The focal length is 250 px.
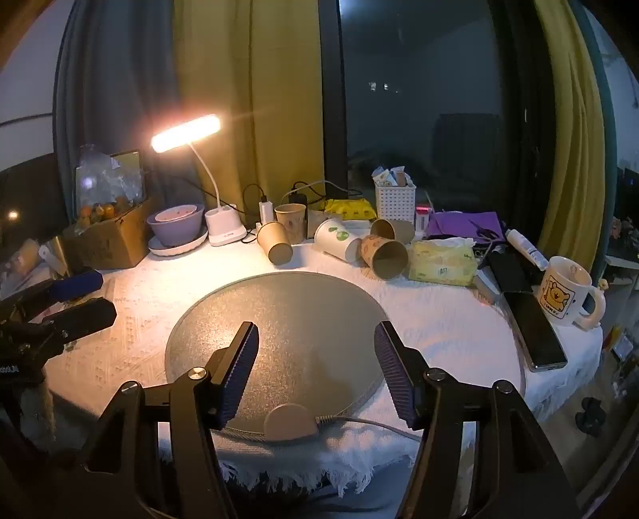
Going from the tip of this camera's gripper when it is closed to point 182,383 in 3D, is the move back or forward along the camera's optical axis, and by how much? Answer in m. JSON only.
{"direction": "back", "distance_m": 0.063}

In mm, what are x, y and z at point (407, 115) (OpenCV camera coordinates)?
(285, -460, 637)

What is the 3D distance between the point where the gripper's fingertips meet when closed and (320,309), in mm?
234

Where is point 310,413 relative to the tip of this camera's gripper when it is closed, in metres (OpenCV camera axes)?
(-0.008, 0.110, 0.076)

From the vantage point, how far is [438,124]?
2.190 ft

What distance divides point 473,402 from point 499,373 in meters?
0.25

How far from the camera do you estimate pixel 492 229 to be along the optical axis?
0.49 m

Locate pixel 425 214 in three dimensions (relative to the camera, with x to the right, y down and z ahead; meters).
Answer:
(0.274, -0.119, 0.572)

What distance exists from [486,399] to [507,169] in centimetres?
115.9

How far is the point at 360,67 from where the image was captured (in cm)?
54.1

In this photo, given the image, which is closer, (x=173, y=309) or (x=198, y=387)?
(x=198, y=387)

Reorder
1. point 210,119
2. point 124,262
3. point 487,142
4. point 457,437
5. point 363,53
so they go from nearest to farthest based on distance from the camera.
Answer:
point 457,437, point 210,119, point 124,262, point 363,53, point 487,142

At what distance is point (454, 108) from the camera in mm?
647

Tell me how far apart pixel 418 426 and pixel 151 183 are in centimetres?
80.6

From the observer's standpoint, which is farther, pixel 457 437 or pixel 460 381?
pixel 460 381

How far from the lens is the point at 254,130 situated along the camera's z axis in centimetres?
54.8

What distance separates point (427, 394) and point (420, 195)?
59.1 centimetres

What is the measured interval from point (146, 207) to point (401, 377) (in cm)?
71.5

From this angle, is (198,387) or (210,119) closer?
(198,387)

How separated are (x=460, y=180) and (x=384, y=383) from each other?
84.0cm

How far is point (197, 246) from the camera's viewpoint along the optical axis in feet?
1.94

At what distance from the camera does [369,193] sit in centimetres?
71.9

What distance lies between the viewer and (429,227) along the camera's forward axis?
0.56 metres

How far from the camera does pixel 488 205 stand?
86.6 centimetres

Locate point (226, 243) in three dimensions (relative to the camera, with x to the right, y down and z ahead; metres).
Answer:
(-0.232, -0.046, 0.600)

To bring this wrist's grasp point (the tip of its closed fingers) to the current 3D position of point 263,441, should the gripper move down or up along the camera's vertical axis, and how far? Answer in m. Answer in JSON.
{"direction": "down", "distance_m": 0.136}

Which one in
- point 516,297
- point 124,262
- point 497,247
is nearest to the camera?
point 516,297
